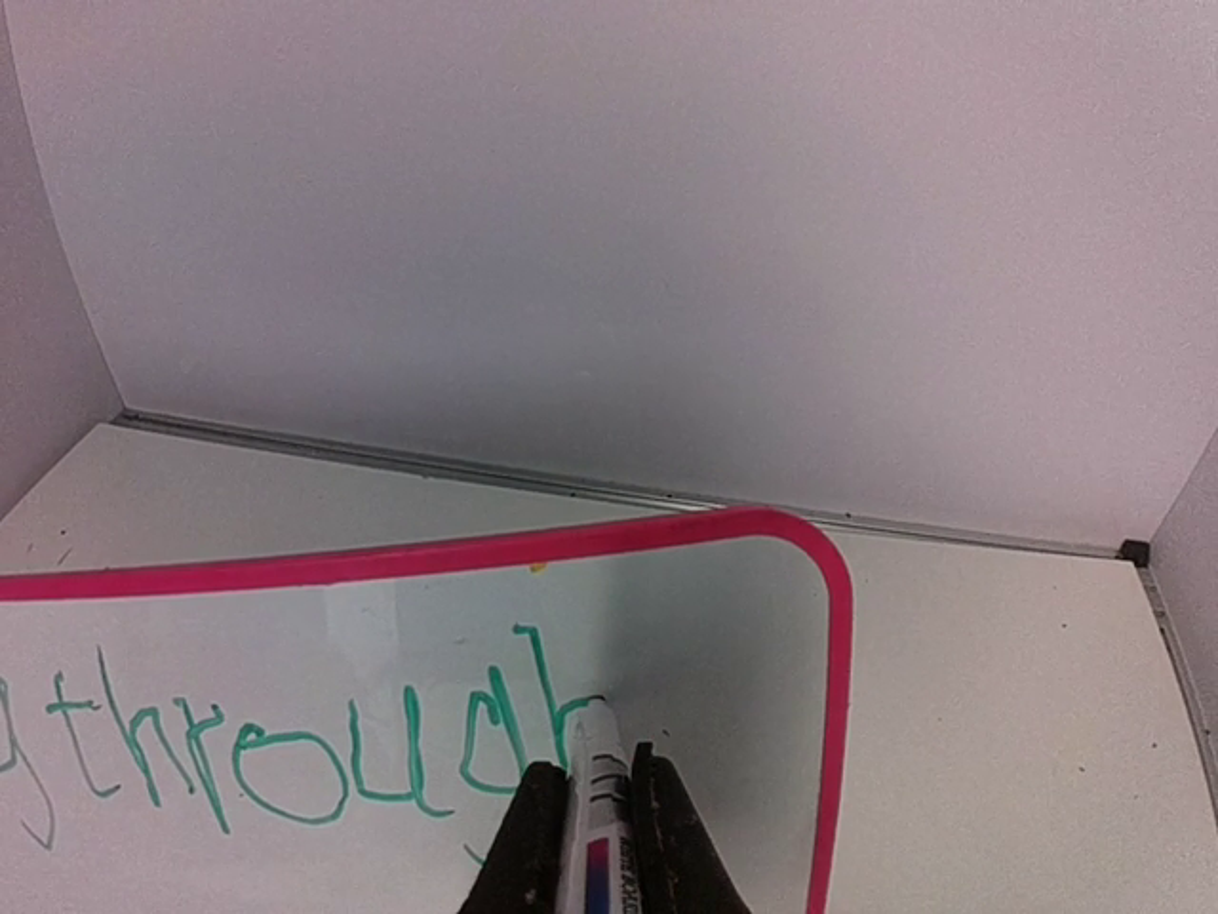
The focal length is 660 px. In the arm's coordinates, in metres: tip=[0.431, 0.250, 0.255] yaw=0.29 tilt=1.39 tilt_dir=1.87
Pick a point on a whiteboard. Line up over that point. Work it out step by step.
Whiteboard: at (353, 705)
Going straight down, the gripper lands at: (609, 788)
Error right in the picture ≈ -0.056 m
Error up in the picture ≈ 0.028 m
Picture right, in the arm's axes = (cos(yaw), sin(yaw)) = (cos(0.29), sin(0.29)) = (0.958, 0.286)
Picture up, in the arm's axes = (-sin(yaw), cos(yaw)) = (-0.286, 0.958)
Move = error right · picture right + error up · picture up = -0.056 · (0.958, 0.286) + 0.028 · (-0.286, 0.958) = (-0.062, 0.011) m
New position = tip + move = (0.431, 0.250) + (-0.062, 0.011) = (0.369, 0.261) m
Distance to move = √((-0.062)² + 0.011²) = 0.063 m
Already lined up (within 0.02 m)? 0.063 ≥ 0.02, so no
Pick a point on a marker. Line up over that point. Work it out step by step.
Marker: at (598, 884)
Going straight down, the gripper lands at: (609, 788)
Error right in the picture ≈ -0.001 m
Error up in the picture ≈ -0.023 m
Picture right, in the arm's axes = (cos(yaw), sin(yaw)) = (cos(0.29), sin(0.29)) = (0.958, 0.286)
Picture up, in the arm's axes = (-sin(yaw), cos(yaw)) = (-0.286, 0.958)
Move = error right · picture right + error up · picture up = -0.001 · (0.958, 0.286) + (-0.023) · (-0.286, 0.958) = (0.006, -0.022) m
New position = tip + move = (0.431, 0.250) + (0.006, -0.022) = (0.437, 0.228) m
Distance to move = √(0.006² + (-0.022)²) = 0.023 m
Already lined up (within 0.02 m)? 0.023 ≥ 0.02, so no
